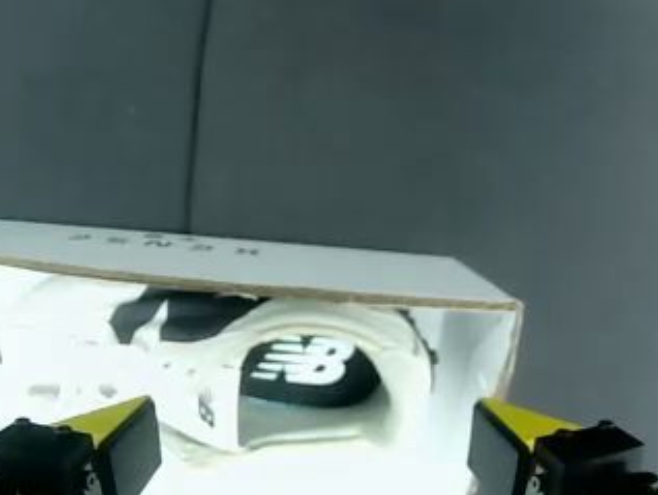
Is the spot at pixel <365, 297> more than 30cm from where the picture was taken?

no

depth of the spot at pixel <42, 92>
Measure in centimeters.

25.7cm

What is the distance between the camera and the spot at pixel <290, 369> in centimeters?

25.6cm

